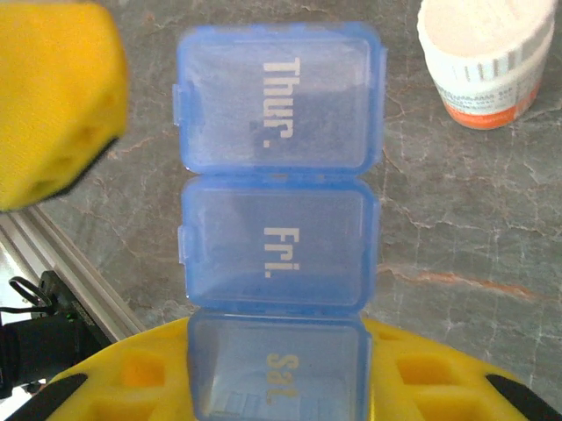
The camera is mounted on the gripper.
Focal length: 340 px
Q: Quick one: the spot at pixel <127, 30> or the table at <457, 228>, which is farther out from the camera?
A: the spot at pixel <127, 30>
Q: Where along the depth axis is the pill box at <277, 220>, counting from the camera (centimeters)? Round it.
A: 7cm
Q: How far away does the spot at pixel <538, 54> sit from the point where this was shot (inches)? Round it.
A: 5in
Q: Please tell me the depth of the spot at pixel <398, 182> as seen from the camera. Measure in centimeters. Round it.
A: 21cm
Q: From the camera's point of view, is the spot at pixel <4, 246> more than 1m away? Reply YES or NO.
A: NO
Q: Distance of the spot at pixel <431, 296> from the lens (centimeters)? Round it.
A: 19cm
